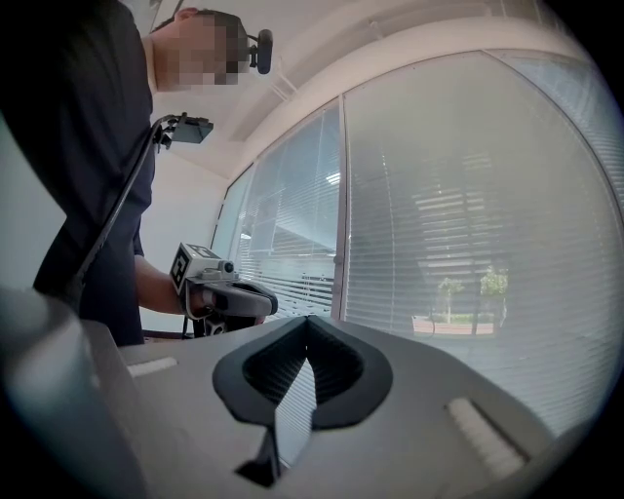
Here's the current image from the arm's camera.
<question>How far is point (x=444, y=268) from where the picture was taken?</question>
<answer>Maybe 28.3 centimeters.</answer>
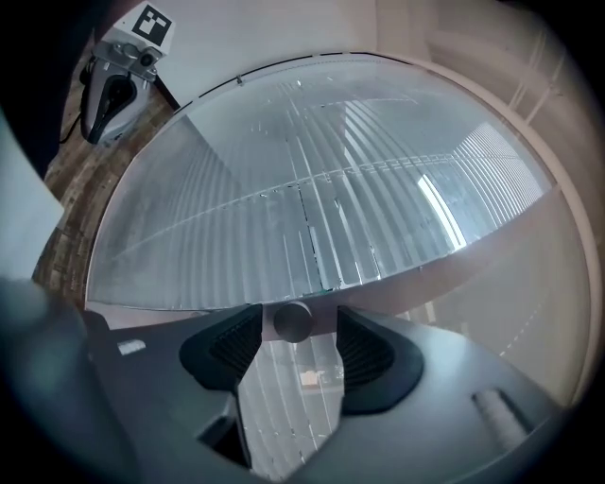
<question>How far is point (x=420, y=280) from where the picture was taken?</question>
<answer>Maybe 10.1 centimeters.</answer>
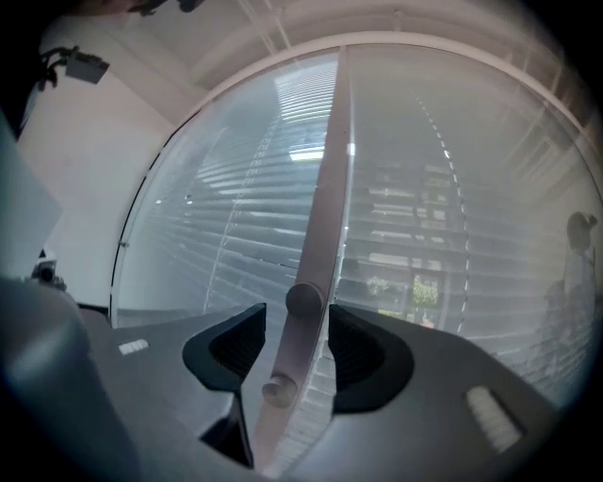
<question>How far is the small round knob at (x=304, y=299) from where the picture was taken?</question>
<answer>Maybe 11.3 centimeters.</answer>
